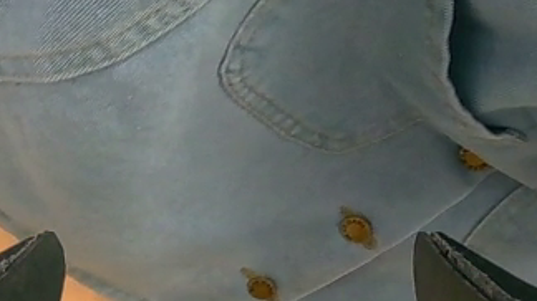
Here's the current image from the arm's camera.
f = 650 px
the blue denim garment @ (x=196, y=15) left or right of hand = Left.
forward gripper travel left to the blue denim garment = 7.2 cm.
